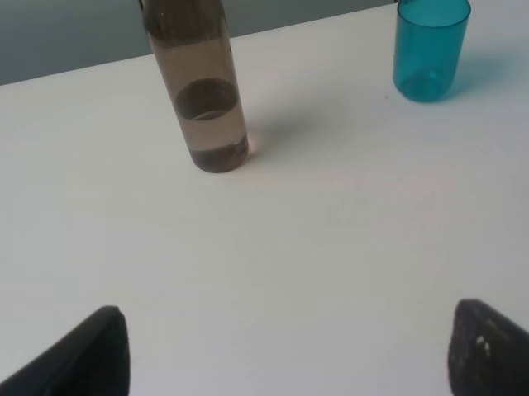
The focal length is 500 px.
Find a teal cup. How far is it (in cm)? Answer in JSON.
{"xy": [430, 49], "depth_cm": 48.0}
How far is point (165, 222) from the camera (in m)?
0.455
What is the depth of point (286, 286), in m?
0.401
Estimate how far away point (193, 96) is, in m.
0.426
